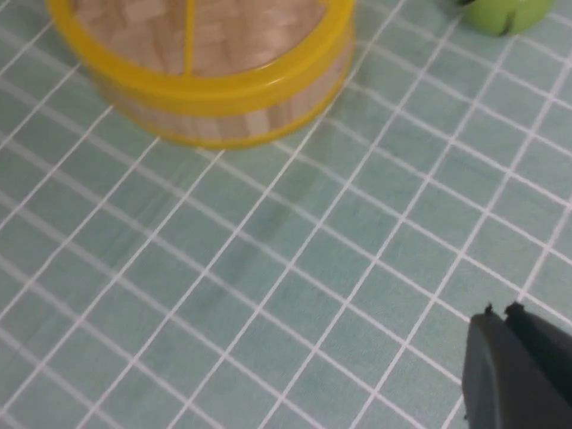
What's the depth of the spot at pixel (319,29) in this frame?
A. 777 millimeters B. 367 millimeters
B
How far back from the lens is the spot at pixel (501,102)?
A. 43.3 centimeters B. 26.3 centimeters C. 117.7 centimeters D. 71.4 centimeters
A
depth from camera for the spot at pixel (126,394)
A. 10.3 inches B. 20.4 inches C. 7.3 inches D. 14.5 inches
D
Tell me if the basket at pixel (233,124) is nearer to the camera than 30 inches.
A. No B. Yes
B
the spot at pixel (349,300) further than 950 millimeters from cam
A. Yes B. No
B
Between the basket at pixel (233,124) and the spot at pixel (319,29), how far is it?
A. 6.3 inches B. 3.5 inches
B
